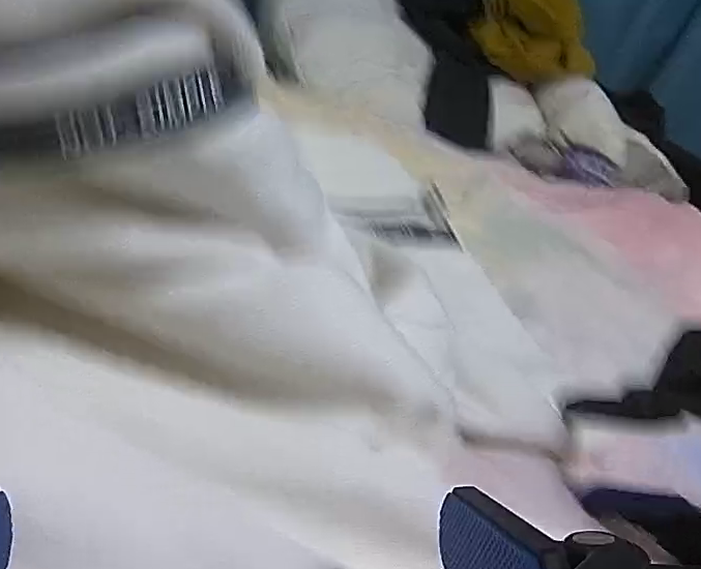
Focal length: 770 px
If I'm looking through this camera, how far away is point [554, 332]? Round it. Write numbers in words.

fifty-one centimetres

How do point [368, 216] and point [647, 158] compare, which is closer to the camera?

point [368, 216]

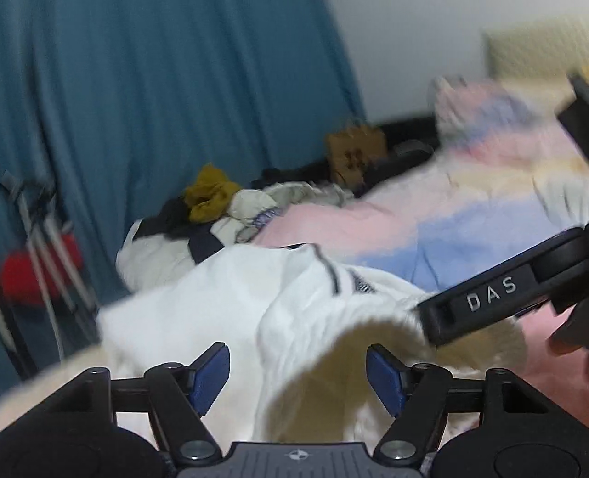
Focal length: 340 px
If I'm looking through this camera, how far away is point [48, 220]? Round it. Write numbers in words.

one hundred nine centimetres

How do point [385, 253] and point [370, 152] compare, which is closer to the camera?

point [385, 253]

